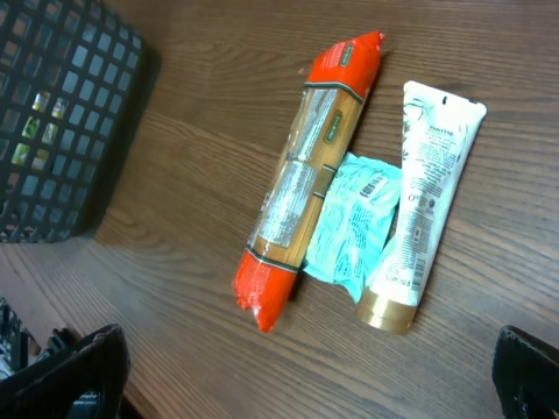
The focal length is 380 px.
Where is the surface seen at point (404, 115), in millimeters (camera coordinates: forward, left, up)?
(313, -107, 80)

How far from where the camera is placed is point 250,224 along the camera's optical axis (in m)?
0.45

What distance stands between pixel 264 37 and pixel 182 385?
45.1 cm

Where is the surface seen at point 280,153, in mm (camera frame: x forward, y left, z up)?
(447, -2, 67)

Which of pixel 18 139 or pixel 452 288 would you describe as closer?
pixel 452 288

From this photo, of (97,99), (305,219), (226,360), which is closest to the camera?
(305,219)

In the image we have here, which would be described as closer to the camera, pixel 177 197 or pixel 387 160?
pixel 387 160

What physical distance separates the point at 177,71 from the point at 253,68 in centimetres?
15.6

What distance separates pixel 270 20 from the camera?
1.650ft

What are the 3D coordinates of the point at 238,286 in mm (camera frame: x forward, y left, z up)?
(379, 40, -77)

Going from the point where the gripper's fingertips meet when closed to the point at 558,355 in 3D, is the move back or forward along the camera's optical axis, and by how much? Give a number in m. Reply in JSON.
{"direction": "back", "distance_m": 0.024}

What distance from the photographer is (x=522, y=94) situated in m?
0.31

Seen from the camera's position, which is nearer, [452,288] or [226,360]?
[452,288]

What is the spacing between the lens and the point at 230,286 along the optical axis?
1.469 feet

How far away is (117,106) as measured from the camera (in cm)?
57.0

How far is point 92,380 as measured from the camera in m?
0.08

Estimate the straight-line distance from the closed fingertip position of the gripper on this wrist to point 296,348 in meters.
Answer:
0.31

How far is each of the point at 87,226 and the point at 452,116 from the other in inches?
21.30

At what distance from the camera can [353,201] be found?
1.137ft

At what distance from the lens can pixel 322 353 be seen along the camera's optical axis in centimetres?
36.6

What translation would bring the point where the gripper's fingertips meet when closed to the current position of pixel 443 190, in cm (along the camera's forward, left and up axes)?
(20.9, -12.9, 5.0)

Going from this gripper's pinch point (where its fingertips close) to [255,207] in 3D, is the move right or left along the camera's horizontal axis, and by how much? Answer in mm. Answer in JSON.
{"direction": "left", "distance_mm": 34}

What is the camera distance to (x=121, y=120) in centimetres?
58.7

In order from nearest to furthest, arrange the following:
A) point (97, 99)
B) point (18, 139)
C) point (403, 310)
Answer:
1. point (403, 310)
2. point (18, 139)
3. point (97, 99)

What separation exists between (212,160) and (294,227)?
0.657 ft

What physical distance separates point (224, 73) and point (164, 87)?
125 mm

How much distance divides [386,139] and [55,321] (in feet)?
1.96
